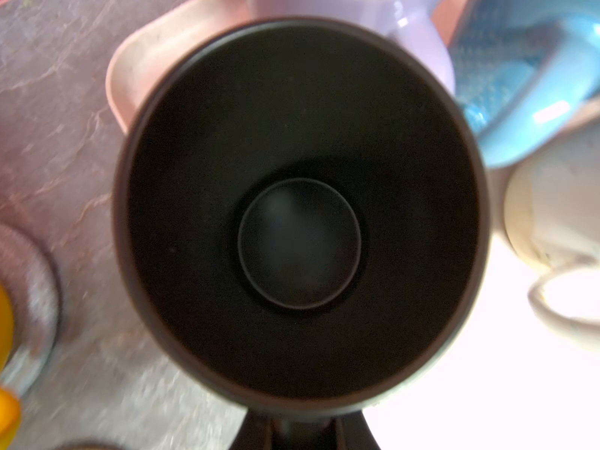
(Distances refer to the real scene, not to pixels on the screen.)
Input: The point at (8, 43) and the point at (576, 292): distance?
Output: 35.1 cm.
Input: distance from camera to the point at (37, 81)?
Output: 17.1 cm.
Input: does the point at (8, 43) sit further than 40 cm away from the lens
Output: No.
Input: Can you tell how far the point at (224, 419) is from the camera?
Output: 14.4 cm.
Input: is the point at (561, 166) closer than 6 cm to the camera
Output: No.
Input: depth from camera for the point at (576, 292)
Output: 10.2 cm.
